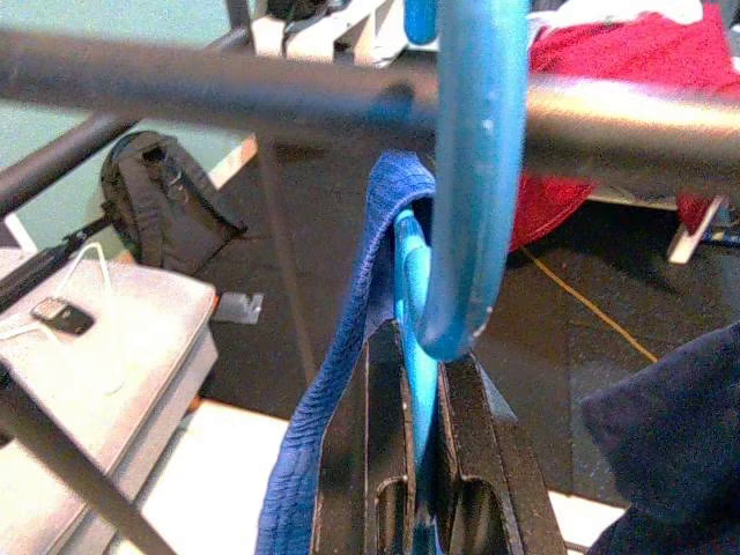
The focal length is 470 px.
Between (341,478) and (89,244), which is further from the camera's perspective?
(89,244)

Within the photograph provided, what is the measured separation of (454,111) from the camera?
0.072 m

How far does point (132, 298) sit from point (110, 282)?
70 mm

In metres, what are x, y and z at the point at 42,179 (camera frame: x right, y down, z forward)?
(-0.161, -0.045, 0.229)

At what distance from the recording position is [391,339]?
0.278ft

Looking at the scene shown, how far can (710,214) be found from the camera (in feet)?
3.766

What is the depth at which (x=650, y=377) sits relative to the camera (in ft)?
1.064

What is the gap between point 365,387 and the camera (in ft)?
0.250

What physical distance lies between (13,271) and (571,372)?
122.5 centimetres

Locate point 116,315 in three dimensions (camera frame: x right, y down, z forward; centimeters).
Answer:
(-45.1, 7.6, 82.7)

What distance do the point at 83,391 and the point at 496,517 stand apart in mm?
810

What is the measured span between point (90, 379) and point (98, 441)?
11.0 cm

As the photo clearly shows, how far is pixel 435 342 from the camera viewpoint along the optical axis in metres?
0.067

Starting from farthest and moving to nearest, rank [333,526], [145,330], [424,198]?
[145,330] > [424,198] > [333,526]

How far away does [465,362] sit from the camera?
80 mm

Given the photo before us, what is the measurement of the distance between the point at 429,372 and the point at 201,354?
949 millimetres

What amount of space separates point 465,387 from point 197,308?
85.7cm

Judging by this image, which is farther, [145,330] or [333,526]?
[145,330]

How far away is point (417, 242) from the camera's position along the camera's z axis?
0.095m

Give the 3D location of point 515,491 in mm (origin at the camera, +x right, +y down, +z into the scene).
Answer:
(20, 31, 66)

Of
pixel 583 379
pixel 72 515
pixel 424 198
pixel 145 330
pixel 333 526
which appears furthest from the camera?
pixel 583 379

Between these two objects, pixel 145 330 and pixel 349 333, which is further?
pixel 145 330

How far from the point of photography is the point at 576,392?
1.111 meters
